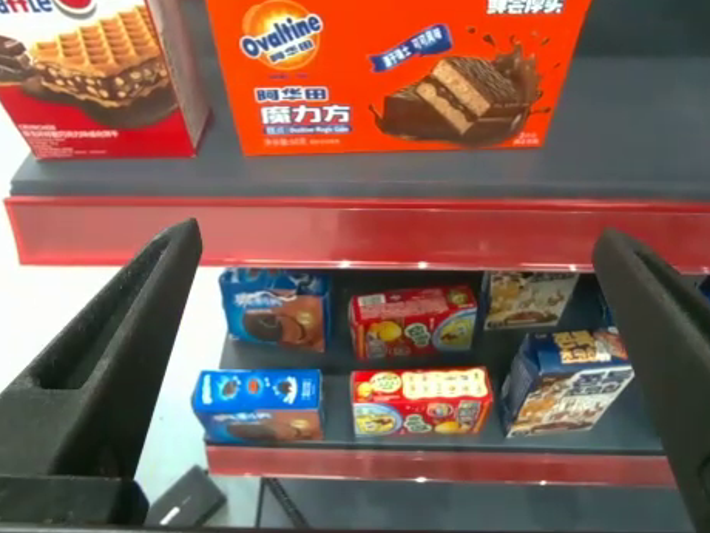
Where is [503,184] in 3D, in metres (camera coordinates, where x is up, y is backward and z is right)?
(0.039, -0.244, 0.072)

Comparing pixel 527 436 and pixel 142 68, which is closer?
pixel 142 68

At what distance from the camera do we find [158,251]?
11.2cm

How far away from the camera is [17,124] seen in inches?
9.70

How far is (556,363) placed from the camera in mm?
437

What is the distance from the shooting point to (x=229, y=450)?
515 mm

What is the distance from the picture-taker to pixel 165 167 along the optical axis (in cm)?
25.6

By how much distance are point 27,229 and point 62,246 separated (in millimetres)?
18

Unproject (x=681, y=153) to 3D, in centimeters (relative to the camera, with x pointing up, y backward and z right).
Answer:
(5.8, -25.9, 16.9)

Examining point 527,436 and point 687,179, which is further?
point 527,436

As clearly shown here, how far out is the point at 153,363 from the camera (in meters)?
0.100

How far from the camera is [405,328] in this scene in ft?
1.798

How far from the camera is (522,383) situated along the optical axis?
18.48 inches

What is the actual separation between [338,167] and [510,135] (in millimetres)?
87

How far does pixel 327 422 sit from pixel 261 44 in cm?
39.9

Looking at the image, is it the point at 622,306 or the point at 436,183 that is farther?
the point at 436,183

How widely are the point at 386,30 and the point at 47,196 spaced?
17.9 cm

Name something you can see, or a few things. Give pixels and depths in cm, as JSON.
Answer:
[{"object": "orange box", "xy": [394, 64], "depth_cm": 23.0}, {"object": "red waffle box", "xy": [79, 64], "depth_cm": 21.8}]
